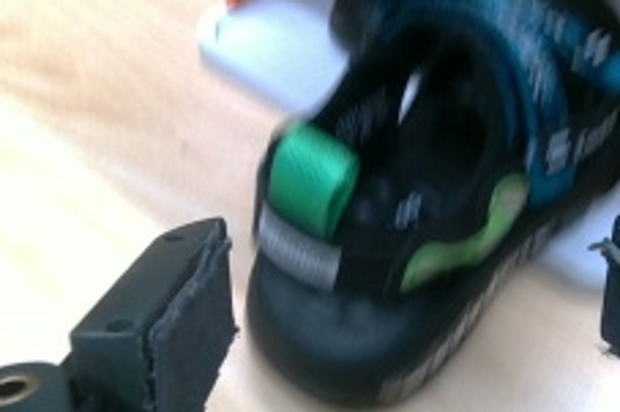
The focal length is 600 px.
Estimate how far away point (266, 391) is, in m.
0.199
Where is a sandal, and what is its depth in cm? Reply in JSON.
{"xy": [460, 151], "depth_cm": 19.7}
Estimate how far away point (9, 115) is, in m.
0.274
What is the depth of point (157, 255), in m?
0.086
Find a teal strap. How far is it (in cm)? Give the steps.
Position in the image: (315, 170)
Edges: (275, 162), (348, 198)
Size in pixels = √((348 − 275)² + (198 − 162)²) = 81 px
Actual size ≈ 2.5 cm
Depth = focal length × actual size / size in pixels = 600 × 2.5 / 81 = 18.5 cm
